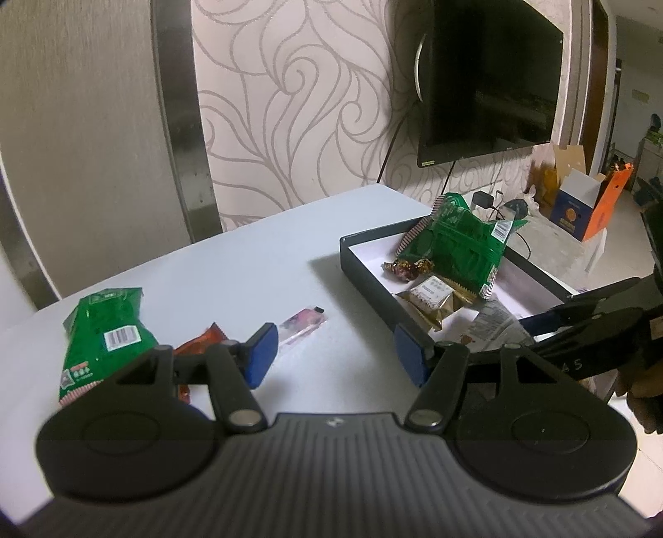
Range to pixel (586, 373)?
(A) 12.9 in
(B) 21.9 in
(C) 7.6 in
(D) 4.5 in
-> D
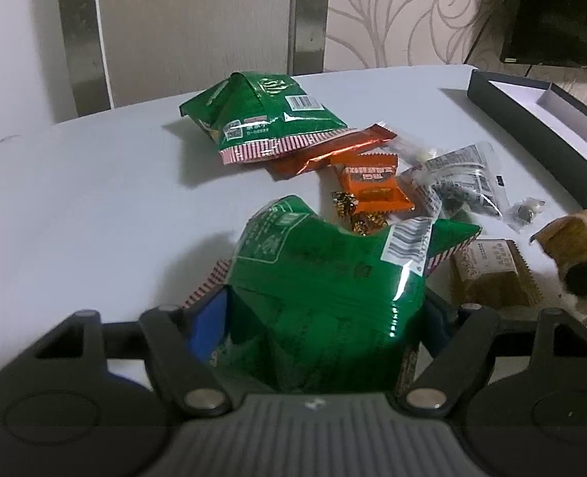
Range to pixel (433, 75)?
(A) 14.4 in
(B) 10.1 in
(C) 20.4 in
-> C
